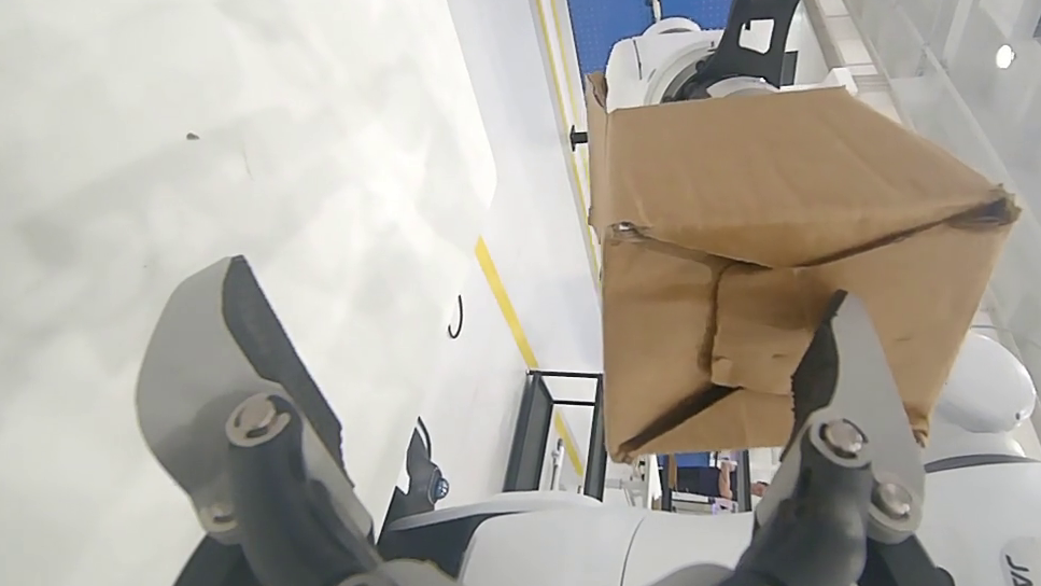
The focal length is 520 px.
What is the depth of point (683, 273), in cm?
11.6
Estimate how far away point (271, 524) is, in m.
0.064
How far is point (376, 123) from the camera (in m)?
0.427
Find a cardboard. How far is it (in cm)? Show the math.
Pixel: (733, 212)
Endpoints: (603, 268), (996, 259)
Span in the image = sqrt((996 - 603)^2 + (268 - 259)^2) = 393 px
Physical span ≈ 8.8 cm
Distance = focal length * physical span / span in the image = 520 * 8.8 / 393 = 11.6 cm
